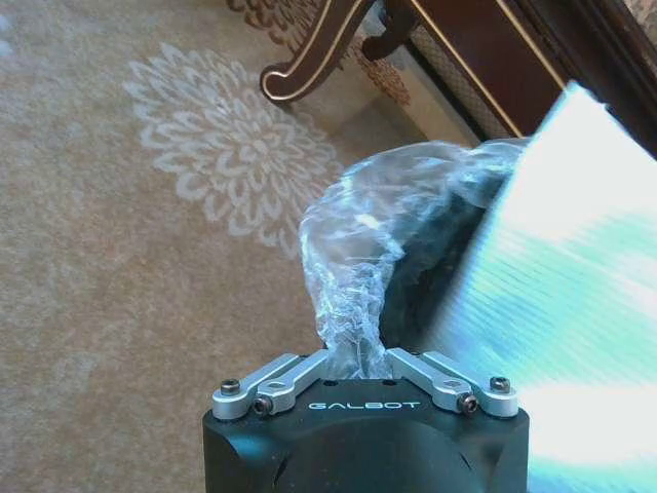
The range from the camera to the curved table leg at [317, 46] is 75 centimetres.
The photo places the point at [218, 21] at a depth of 85 centimetres.
Between the point at [109, 31] and the point at [407, 28], the one more in the foreground is the point at [109, 31].
